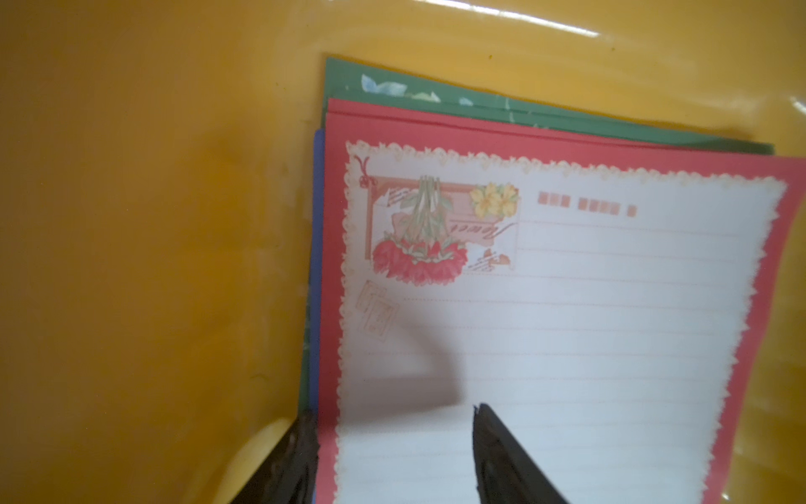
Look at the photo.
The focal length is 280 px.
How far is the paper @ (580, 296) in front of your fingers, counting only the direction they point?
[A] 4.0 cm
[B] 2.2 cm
[B] 2.2 cm
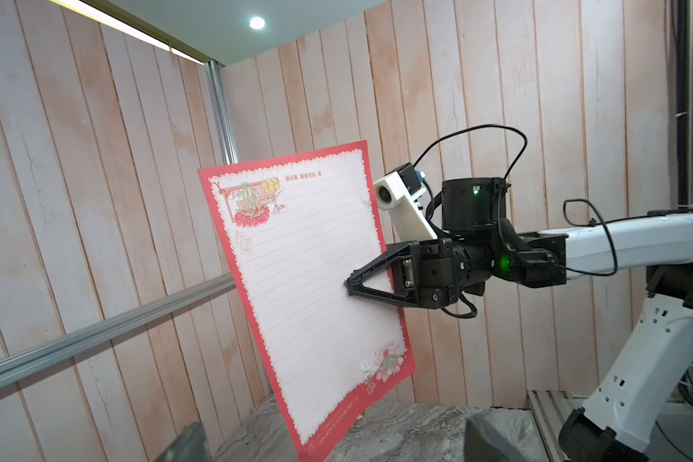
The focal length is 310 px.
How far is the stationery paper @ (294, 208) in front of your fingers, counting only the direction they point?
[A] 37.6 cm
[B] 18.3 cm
[B] 18.3 cm
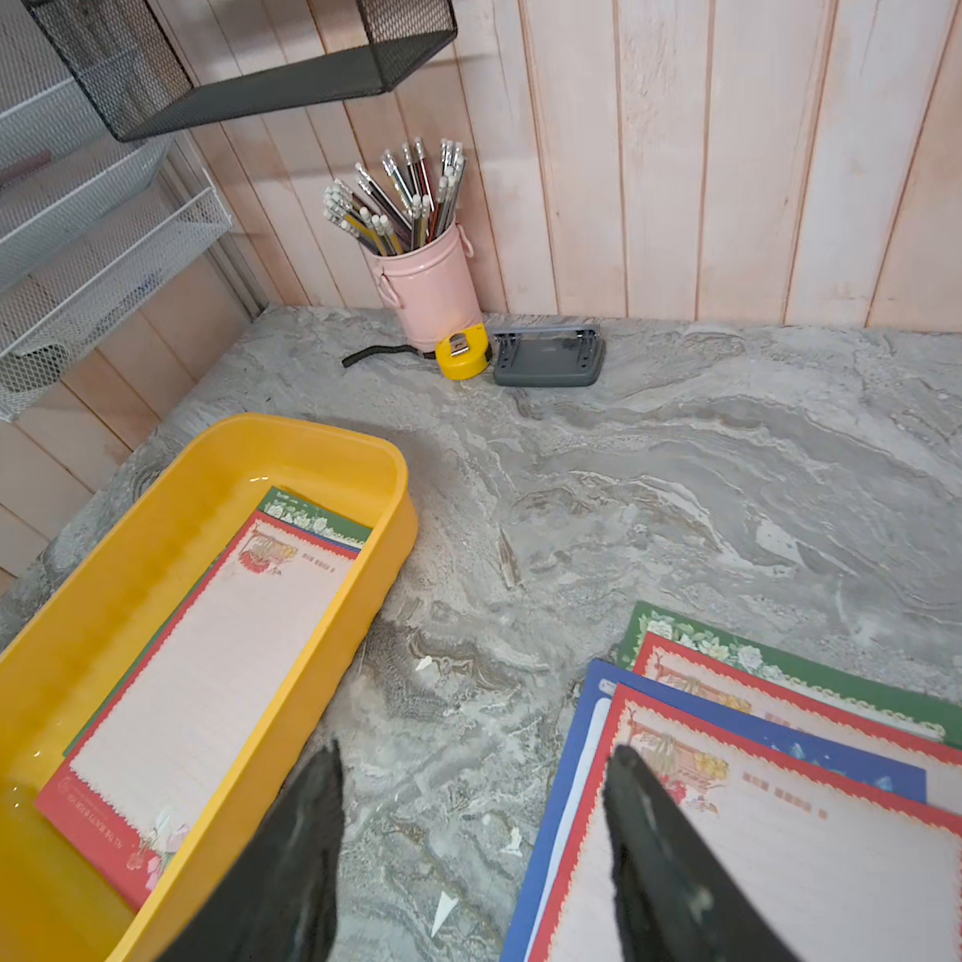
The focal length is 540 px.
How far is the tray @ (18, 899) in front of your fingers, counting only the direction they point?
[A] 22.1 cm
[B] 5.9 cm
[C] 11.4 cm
[C] 11.4 cm
